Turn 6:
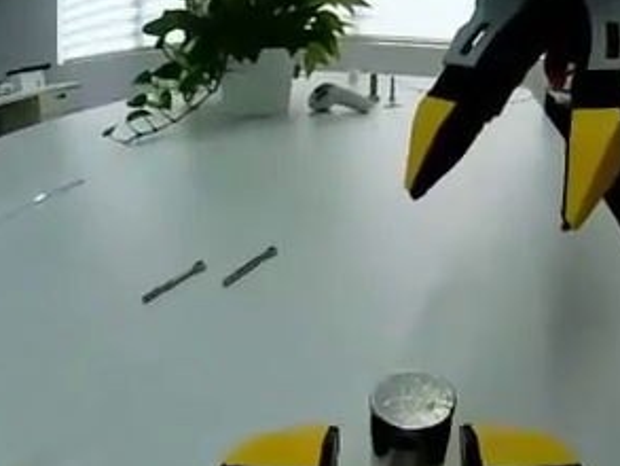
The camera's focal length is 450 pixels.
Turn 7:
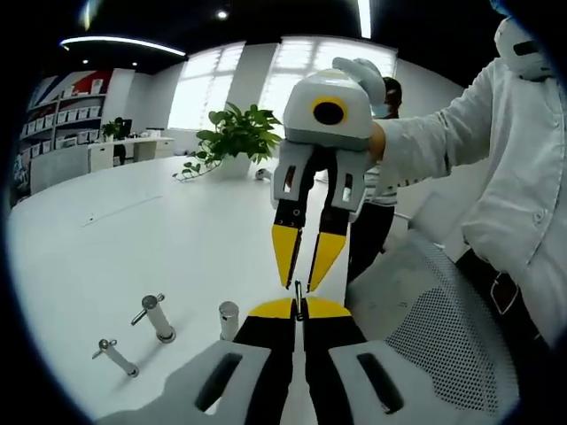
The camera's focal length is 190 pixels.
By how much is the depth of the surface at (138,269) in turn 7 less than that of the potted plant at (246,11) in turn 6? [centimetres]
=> 48.4 cm
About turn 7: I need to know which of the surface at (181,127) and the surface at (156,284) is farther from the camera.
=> the surface at (181,127)
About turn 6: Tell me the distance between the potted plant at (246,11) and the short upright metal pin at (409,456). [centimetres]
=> 76.0 cm
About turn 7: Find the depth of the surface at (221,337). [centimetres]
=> 17.6 cm
